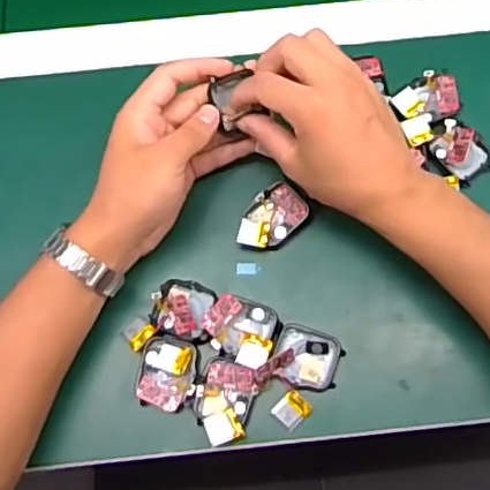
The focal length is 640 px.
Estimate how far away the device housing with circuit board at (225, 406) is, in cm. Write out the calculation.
Edges: (238, 363), (212, 446)
Physical size ≈ 5.8 cm
Apparent size = √((238 - 212)² + (446 - 363)²) = 87 px
Depth = focal length × physical size / apparent size = 640 × 5.8 / 87 = 42.7 cm
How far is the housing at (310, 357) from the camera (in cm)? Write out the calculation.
Edges: (276, 348), (336, 369)
Physical size ≈ 4.4 cm
Apparent size = √((336 - 276)² + (369 - 348)²) = 64 px
Depth = focal length × physical size / apparent size = 640 × 4.4 / 64 = 44.0 cm
